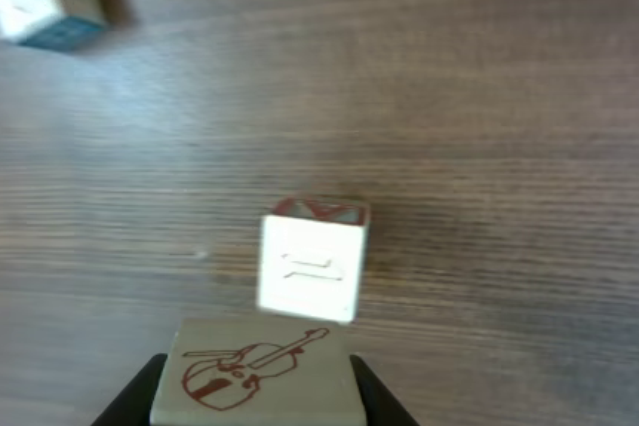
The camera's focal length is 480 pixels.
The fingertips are 0.113 m off the tabletop.
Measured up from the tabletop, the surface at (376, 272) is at 0.000 m.
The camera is 0.196 m above the tabletop.
